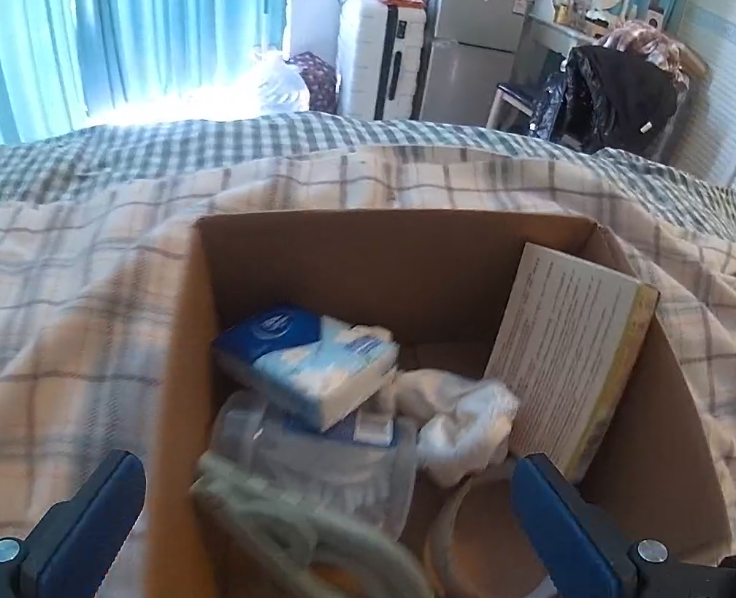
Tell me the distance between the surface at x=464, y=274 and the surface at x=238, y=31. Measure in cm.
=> 207.2 cm
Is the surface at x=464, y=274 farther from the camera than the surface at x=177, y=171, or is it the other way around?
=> the surface at x=177, y=171
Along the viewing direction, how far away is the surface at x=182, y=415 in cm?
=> 14.9 cm
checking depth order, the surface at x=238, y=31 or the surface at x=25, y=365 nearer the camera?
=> the surface at x=25, y=365
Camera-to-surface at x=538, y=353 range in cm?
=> 21.0 cm
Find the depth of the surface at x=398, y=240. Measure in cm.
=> 21.7 cm
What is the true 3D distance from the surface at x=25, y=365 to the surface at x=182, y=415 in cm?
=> 13.0 cm
